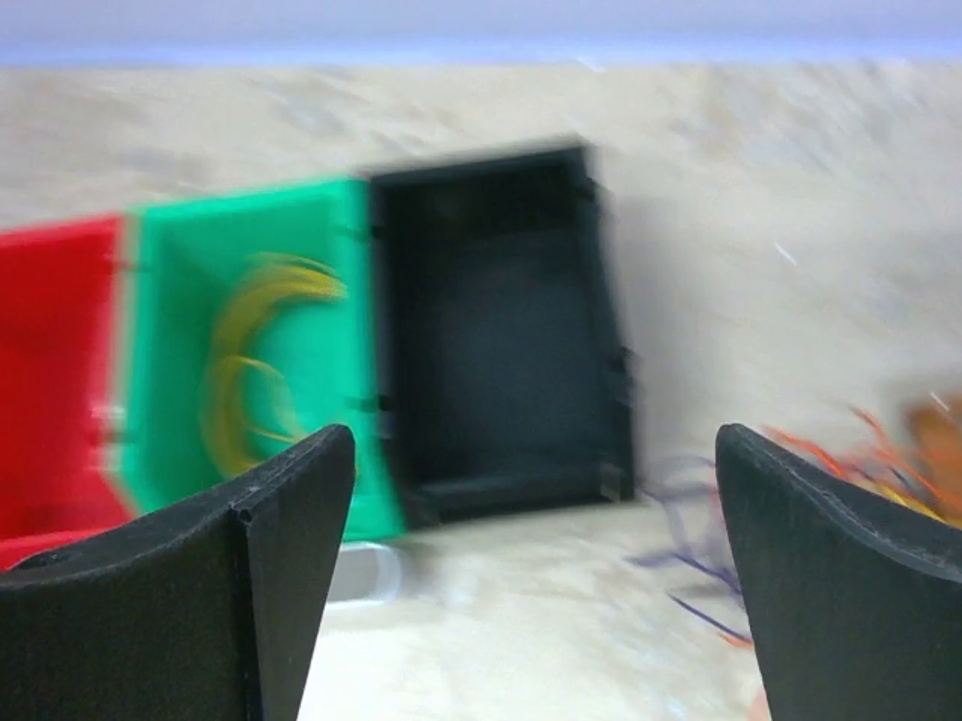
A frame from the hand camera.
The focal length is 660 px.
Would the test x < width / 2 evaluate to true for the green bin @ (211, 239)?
yes
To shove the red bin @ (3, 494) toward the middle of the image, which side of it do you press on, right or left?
left
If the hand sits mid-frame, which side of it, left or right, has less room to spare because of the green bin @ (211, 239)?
left
